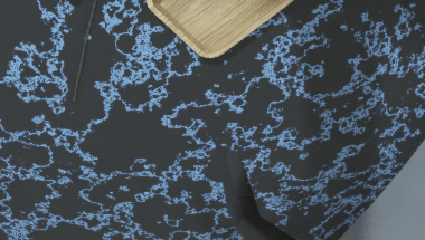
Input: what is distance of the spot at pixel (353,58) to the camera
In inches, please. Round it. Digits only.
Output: 20
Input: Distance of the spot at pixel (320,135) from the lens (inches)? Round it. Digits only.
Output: 24
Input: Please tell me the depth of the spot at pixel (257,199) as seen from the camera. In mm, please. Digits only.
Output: 701
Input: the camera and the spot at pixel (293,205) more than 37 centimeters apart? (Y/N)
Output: Y
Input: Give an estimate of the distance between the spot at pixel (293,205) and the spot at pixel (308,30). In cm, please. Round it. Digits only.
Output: 39
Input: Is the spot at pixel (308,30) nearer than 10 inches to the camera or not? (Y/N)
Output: N
